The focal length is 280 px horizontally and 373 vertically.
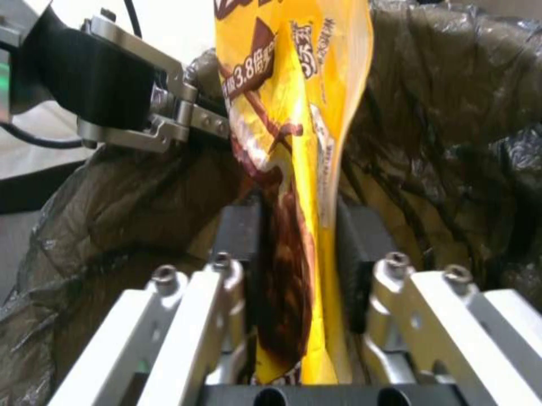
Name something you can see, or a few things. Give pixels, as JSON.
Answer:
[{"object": "yellow snack wrapper", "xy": [293, 113]}]

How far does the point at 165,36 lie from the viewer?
566 millimetres
